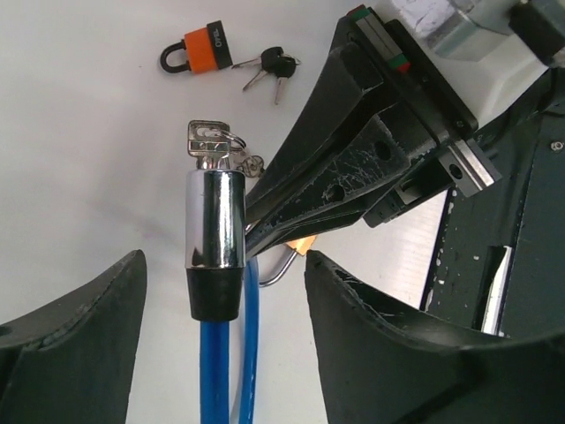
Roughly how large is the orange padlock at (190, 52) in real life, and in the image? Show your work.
Actual size ≈ 7.3 cm
Endpoints: (160, 62), (226, 42)
Size in pixels = √((226 − 160)² + (62 − 42)²) = 69 px
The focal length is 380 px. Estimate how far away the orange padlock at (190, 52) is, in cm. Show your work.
Distance from the camera = focal length × actual size / size in pixels = 380 × 7.3 / 69 = 40.2 cm
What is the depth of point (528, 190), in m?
0.342
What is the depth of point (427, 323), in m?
0.077
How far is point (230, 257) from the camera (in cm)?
14.8
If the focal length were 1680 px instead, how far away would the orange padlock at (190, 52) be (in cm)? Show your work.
Distance from the camera = focal length × actual size / size in pixels = 1680 × 7.3 / 69 = 177.7 cm
